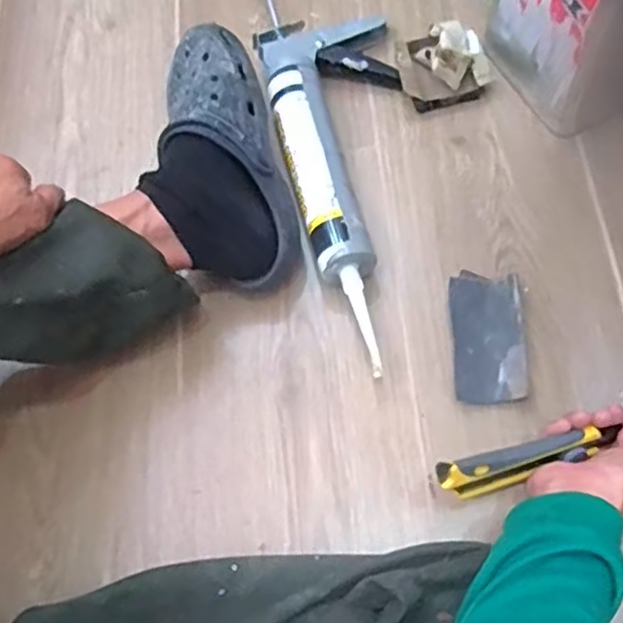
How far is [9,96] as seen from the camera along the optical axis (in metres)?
0.767

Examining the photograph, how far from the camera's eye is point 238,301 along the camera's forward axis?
2.132 feet

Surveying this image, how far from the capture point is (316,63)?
0.712 meters

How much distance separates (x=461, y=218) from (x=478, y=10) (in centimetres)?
26.7

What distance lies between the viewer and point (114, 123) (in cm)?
74.9

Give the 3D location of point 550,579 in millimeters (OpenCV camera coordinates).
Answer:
(135, 151, 381)

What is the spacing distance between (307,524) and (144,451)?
0.155 meters

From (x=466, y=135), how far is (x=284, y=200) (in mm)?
212

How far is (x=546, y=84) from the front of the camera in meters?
0.666

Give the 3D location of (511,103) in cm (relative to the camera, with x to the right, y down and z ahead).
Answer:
(20.8, -21.6, 71.6)

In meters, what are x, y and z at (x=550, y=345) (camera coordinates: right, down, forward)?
(0.213, 0.030, 0.606)

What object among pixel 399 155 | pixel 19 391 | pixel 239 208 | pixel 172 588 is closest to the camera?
pixel 172 588

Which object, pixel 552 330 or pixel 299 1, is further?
pixel 299 1

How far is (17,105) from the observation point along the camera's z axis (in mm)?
760

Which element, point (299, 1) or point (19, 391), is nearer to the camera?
point (19, 391)

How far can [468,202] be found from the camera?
0.672m

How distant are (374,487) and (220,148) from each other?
0.309 metres

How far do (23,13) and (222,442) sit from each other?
56.5cm

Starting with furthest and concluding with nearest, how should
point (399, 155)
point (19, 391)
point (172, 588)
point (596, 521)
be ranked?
1. point (399, 155)
2. point (19, 391)
3. point (172, 588)
4. point (596, 521)

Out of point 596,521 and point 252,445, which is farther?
point 252,445

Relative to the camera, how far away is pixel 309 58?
71.0 cm

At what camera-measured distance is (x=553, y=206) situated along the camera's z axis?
2.172 feet

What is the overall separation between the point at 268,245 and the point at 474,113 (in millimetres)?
277
